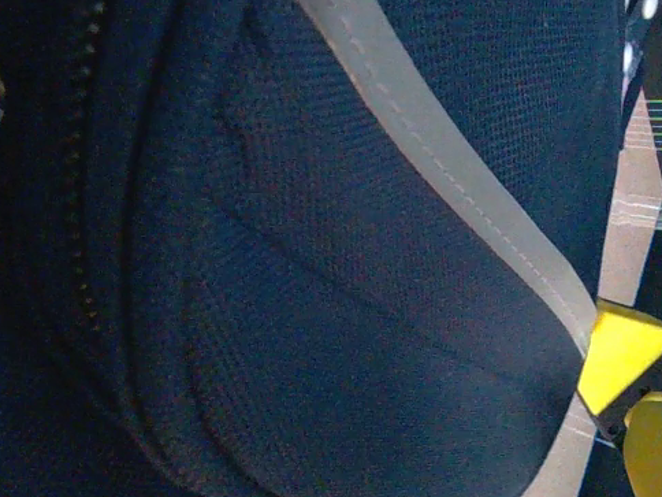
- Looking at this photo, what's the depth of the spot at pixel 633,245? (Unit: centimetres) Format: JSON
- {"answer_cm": 69.1}
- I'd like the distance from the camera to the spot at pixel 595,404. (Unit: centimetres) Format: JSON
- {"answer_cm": 25.6}
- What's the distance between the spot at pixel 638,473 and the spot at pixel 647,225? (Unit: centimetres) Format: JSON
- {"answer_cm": 76.5}
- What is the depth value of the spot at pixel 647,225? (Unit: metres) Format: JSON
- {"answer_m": 0.734}
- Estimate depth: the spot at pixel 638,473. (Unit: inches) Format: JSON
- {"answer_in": 3.5}
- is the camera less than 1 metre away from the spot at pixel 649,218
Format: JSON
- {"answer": true}
